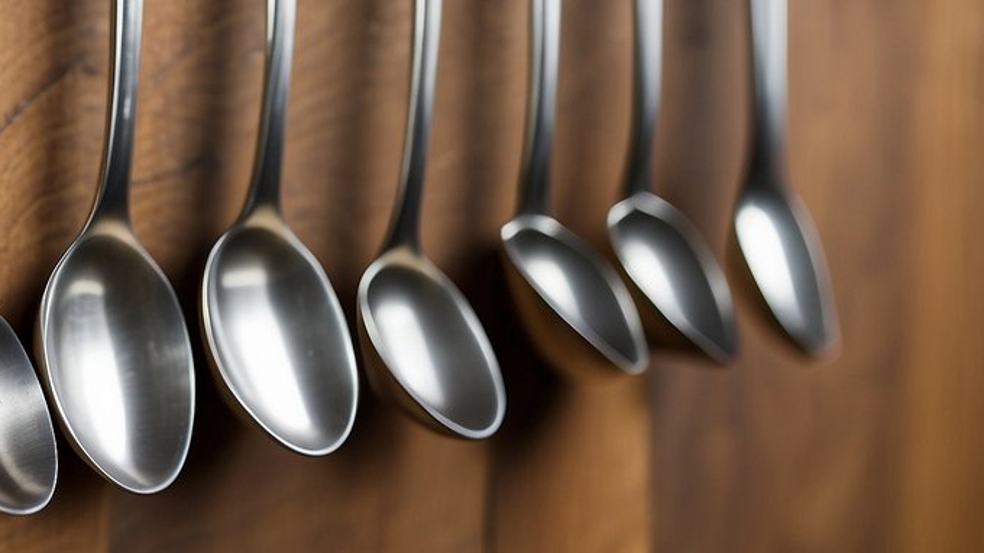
(1) Depth estimate for the spoon bowl at (119, 361), please.
Solution: Somewhere near 556mm.
(2) How much deeper does the spot at pixel (721, 539) sit in the image than the spot at pixel (100, 368)?
Solution: Looks like 152mm.
(3) Say the depth of the spot at pixel (361, 32).
Solution: The spot at pixel (361, 32) sits about 611mm away.
